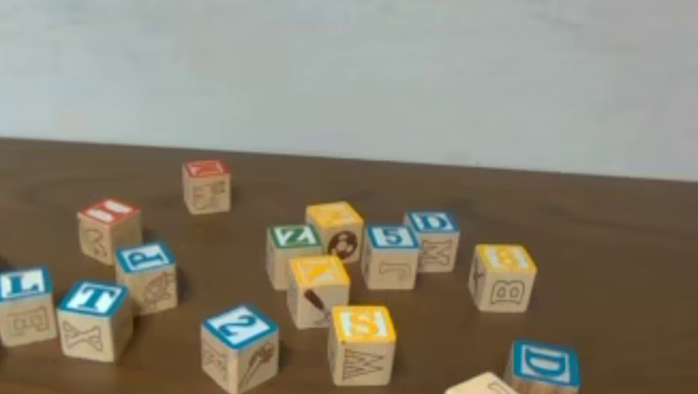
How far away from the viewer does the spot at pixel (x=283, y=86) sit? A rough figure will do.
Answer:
Somewhere near 60 centimeters.
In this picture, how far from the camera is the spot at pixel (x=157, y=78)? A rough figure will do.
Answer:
Approximately 59 centimeters.
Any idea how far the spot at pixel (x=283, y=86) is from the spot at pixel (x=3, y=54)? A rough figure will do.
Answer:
Straight line: 24 centimeters.
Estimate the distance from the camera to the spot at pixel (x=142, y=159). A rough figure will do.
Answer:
Depth: 59 centimeters.
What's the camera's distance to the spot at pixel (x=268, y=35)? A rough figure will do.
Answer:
I'd estimate 58 centimeters.
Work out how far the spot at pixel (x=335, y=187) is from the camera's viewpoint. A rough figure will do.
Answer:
Around 57 centimeters.
